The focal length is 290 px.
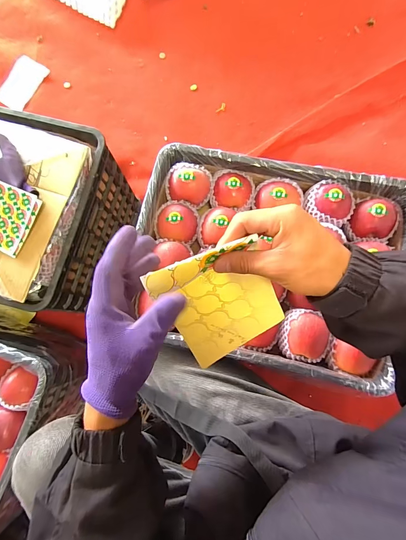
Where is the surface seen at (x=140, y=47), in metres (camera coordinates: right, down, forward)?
(-0.205, -0.719, 0.986)

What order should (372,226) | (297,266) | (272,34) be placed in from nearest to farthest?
(297,266) → (372,226) → (272,34)

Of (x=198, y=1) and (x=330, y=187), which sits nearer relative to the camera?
(x=330, y=187)

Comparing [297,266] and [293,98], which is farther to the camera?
[293,98]

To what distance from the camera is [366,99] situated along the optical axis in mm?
895

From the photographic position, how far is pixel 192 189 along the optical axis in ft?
1.871

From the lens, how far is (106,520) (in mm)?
234

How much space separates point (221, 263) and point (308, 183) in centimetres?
38.4

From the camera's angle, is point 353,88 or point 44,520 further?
point 353,88

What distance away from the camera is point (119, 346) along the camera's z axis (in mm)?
251

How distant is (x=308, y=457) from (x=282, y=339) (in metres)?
0.204

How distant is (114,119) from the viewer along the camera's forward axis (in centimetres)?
94.2

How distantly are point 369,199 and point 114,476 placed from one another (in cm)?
60.6

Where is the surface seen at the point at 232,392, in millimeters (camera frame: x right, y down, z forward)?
(48, 203, 455)

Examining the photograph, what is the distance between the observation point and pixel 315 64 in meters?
0.945

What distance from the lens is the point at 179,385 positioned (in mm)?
484

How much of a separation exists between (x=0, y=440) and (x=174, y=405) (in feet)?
1.103

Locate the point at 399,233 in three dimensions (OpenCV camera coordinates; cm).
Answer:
(36.8, -6.3, 55.2)

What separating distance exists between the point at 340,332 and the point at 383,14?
1.178 meters

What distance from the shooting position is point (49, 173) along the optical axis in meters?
0.577

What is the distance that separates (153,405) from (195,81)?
953 mm

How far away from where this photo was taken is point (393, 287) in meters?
0.234

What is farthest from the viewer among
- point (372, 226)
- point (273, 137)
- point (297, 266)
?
point (273, 137)
